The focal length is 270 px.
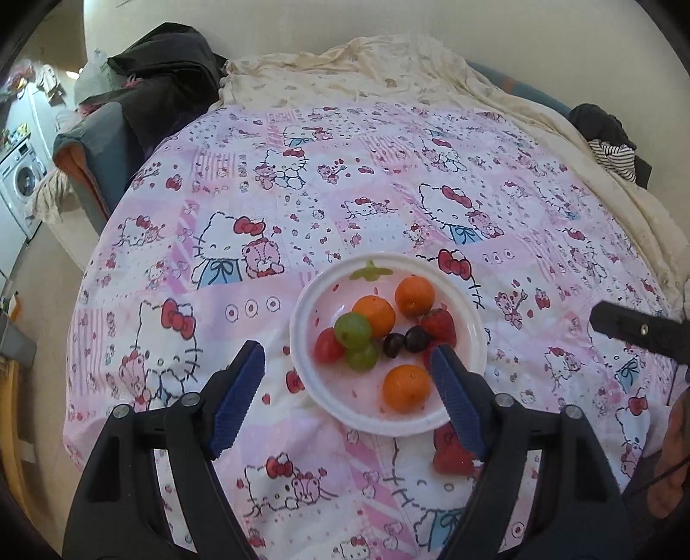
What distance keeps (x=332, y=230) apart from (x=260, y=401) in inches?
8.73

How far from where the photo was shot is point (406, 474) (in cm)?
18.1

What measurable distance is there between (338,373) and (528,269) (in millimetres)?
292

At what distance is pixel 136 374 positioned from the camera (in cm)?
18.6

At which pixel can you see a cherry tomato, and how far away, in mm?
(327, 344), 234 mm

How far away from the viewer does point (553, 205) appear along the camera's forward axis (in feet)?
1.399

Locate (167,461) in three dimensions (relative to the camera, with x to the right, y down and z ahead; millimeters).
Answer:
(-152, 157, 144)

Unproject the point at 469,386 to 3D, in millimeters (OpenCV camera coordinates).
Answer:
(42, 38, 79)

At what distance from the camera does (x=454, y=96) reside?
2.841 ft

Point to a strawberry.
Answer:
(439,323)

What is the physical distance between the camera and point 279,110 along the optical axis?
67.7 centimetres

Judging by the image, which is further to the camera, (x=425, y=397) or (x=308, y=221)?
(x=308, y=221)

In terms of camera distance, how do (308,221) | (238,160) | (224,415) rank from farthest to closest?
(238,160) → (308,221) → (224,415)

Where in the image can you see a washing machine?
(21, 185)

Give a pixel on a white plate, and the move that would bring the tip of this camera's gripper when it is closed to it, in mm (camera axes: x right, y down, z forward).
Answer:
[301, 344], offset (-41, 28, 106)

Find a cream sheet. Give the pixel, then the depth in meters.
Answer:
(367,73), 0.970 meters

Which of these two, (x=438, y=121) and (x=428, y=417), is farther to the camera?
(x=438, y=121)

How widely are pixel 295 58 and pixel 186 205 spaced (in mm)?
1189

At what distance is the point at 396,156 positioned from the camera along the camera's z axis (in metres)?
0.466

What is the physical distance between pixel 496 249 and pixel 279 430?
0.348 meters

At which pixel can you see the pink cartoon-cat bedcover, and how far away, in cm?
[258,215], 34.6 cm

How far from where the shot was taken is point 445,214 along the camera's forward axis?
37.4cm

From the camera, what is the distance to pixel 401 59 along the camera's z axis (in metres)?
1.009
